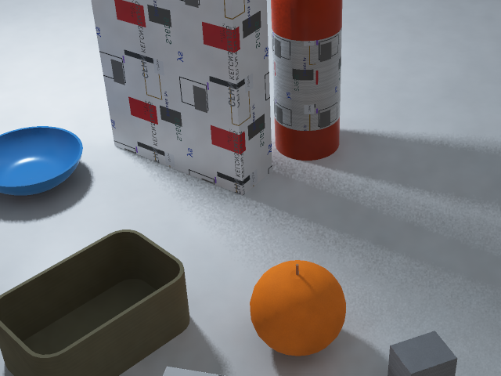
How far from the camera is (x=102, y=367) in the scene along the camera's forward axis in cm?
68.5

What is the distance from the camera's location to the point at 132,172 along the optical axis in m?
0.95

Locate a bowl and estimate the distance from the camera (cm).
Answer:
[37,159], 97.6 cm

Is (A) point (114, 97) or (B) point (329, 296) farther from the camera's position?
(A) point (114, 97)

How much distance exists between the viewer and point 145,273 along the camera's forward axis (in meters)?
0.79

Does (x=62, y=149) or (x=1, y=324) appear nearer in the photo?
(x=1, y=324)

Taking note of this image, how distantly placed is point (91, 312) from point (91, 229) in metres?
0.13

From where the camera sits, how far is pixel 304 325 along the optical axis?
2.191 feet

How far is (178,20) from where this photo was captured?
83.0 cm

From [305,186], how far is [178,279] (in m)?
0.25

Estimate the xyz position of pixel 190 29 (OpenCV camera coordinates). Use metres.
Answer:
(-0.059, -0.157, 0.827)

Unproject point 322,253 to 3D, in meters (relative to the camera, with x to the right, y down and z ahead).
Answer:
(0.071, 0.065, 0.822)

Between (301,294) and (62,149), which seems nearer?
(301,294)

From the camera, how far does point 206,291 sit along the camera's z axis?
78.5 centimetres

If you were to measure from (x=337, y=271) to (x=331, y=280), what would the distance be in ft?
0.36

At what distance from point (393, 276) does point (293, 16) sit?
0.28m

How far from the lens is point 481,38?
1195 mm

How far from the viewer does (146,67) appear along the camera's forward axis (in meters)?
0.90
